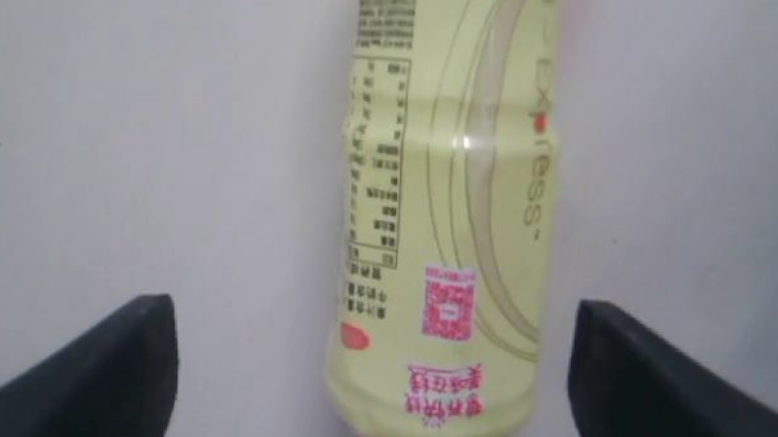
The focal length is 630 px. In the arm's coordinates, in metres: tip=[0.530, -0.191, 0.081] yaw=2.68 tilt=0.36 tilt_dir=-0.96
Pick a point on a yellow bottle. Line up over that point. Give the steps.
Yellow bottle: at (449, 130)
Going straight down, the gripper lands at: (432, 272)
Offset right in the image ≈ 0.003 m
Offset up in the image ≈ 0.035 m
Image right, in the arm's axes = (cos(yaw), sin(yaw)) = (cos(2.68), sin(2.68)) = (-0.895, 0.445)
Image up, in the arm's axes = (-sin(yaw), cos(yaw)) = (-0.445, -0.895)
Move = offset right × image right + offset up × image up = 0.003 × (-0.895, 0.445) + 0.035 × (-0.445, -0.895) = (-0.018, -0.030) m
Goal = tip + move = (0.530, -0.191) + (-0.018, -0.030) = (0.512, -0.221) m
Length of the move = √((-0.018)² + (-0.030)²) = 0.035 m
Lined up before the move (within 0.02 m)? 0.035 ≥ 0.02, so no
